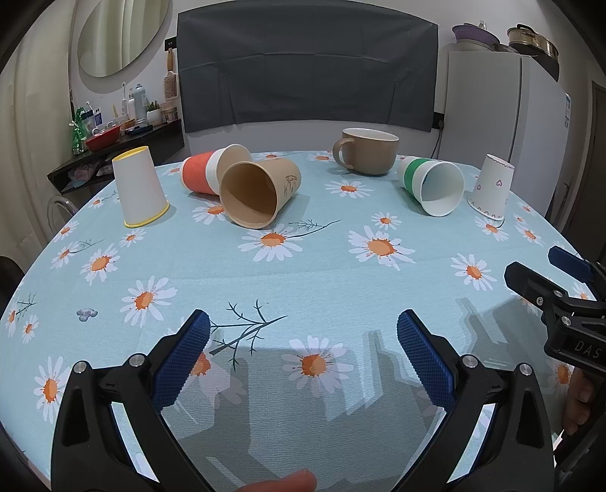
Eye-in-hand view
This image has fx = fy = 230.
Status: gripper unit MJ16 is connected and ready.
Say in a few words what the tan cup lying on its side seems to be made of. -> Paper or thin cardboard
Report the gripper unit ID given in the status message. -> The gripper unit ID is MJ16.
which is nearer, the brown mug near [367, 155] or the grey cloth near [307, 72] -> the brown mug
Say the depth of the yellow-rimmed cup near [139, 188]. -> 22.8 centimetres
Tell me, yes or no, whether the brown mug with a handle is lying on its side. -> No, the brown mug is standing upright.
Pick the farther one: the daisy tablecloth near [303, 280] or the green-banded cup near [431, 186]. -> the green-banded cup
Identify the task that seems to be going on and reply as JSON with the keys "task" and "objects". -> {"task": "handling or arranging cups on a table with grippers", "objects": ["paper cups", "mug"]}
